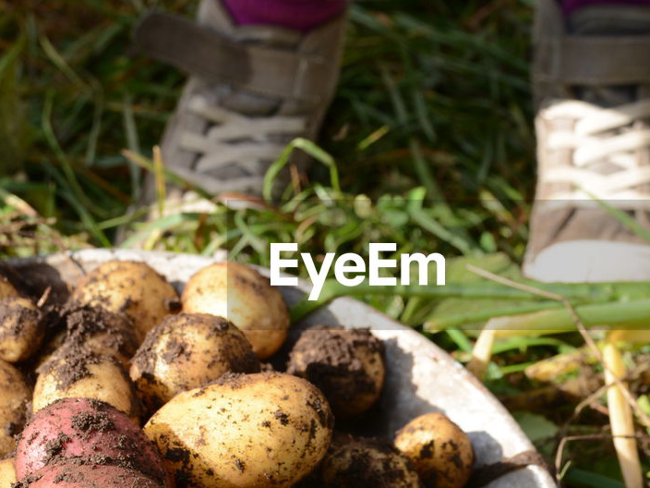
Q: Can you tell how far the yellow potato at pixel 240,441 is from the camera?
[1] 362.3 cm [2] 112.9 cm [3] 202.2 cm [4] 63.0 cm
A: 4
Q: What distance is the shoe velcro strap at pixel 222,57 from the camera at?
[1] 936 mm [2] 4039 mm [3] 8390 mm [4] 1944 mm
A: 1
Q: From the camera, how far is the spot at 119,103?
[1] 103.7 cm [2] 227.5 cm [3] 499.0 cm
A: 1
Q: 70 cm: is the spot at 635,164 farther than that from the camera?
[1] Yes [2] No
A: 1
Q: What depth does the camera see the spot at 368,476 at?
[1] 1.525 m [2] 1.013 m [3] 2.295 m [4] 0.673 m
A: 4
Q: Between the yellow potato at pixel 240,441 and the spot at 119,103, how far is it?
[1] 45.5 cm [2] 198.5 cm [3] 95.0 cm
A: 1
